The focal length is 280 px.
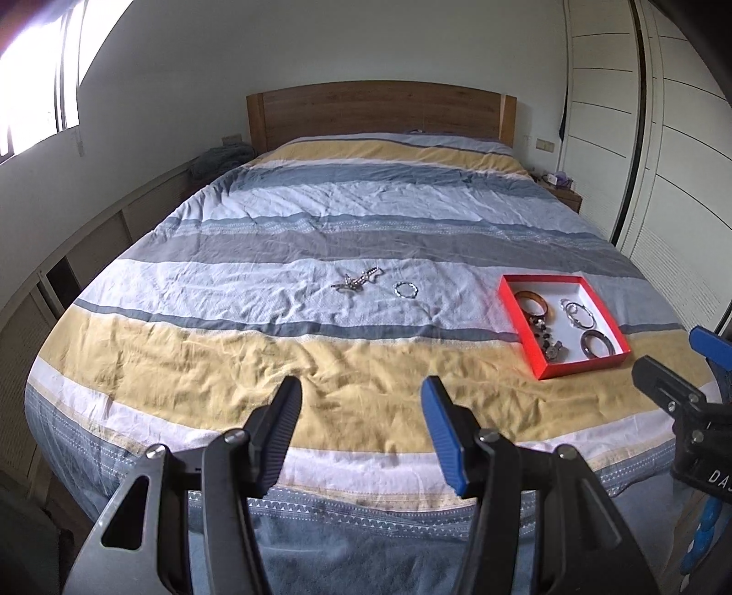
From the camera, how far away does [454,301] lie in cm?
46.6

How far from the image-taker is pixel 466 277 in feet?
1.679

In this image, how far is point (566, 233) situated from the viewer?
706mm

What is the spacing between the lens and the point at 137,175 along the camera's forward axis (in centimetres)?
110.3

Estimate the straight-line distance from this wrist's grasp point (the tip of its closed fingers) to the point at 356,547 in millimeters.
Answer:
179

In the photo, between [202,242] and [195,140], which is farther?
[195,140]

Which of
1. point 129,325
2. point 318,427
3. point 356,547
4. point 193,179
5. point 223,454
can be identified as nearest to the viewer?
point 223,454

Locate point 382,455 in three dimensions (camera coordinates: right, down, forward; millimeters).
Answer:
(21, 158, 273)

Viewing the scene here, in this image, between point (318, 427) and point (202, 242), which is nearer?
point (318, 427)

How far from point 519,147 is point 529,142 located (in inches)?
4.23

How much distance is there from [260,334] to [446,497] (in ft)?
1.107

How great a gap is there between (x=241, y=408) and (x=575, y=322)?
0.556m

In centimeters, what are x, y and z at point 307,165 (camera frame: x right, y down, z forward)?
(-27.3, -71.0, 126.0)

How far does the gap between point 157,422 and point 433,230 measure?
69.9cm

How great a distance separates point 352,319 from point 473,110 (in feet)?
6.089

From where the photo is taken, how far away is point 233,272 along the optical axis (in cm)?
54.4

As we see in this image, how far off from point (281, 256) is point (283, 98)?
1.622 m

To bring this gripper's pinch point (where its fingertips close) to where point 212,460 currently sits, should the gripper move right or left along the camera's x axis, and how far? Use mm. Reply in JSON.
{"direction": "left", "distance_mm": 42}

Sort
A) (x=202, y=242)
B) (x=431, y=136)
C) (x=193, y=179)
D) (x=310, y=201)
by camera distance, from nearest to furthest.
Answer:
(x=202, y=242) → (x=310, y=201) → (x=431, y=136) → (x=193, y=179)

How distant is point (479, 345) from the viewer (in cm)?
39.0

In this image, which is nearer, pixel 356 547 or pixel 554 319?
pixel 356 547

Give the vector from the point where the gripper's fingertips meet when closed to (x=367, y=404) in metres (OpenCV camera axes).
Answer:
(0.006, 0.079, 0.188)

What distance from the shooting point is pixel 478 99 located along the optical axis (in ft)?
4.554

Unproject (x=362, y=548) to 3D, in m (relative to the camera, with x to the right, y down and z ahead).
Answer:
(0.000, 0.209, 0.178)

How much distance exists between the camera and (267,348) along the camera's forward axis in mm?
390

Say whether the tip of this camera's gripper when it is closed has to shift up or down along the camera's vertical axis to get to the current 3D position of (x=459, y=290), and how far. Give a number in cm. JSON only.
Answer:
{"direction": "up", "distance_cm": 6.7}

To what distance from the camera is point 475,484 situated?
63 millimetres
